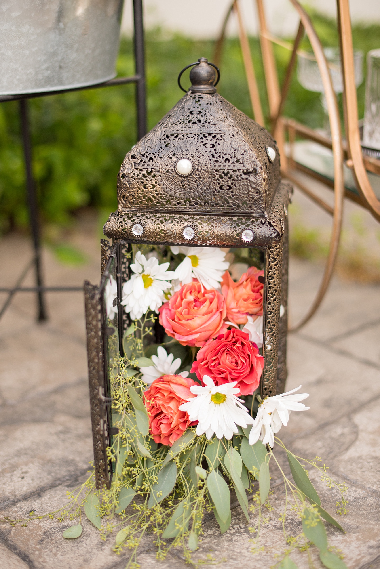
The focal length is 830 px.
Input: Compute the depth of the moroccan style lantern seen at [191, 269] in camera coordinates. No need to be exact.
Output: 90 centimeters.
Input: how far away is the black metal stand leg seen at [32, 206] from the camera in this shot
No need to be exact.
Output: 133 centimeters.
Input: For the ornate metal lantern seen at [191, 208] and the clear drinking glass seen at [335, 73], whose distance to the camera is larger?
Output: The clear drinking glass.
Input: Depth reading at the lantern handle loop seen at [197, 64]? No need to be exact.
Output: 89 centimeters.
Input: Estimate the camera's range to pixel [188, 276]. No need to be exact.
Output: 90 centimeters.
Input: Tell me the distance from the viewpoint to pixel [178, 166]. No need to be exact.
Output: 84 centimeters.
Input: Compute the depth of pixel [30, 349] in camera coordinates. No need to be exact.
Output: 129 centimeters.
